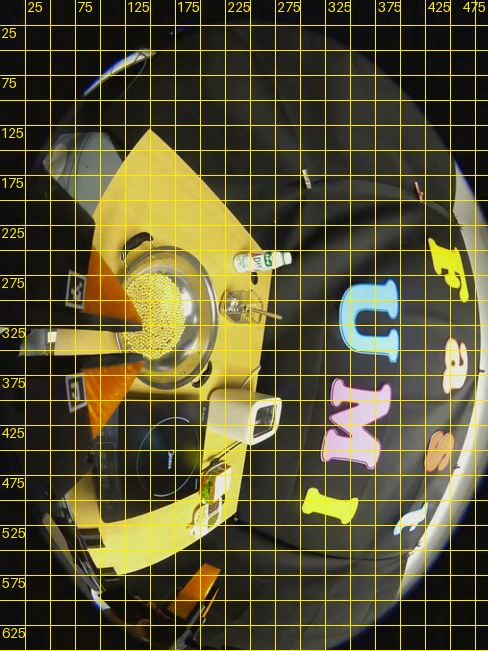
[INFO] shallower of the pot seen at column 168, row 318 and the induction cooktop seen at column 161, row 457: the induction cooktop
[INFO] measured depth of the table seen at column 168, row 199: 43 centimeters
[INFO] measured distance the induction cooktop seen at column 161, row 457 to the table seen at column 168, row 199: 57 centimeters
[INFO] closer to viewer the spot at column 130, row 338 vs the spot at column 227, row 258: the spot at column 130, row 338
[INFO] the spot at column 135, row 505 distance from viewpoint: 26 centimeters
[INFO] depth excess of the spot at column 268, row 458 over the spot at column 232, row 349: 13 centimeters
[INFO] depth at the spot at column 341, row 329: 81 centimeters
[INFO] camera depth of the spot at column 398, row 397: 62 centimeters
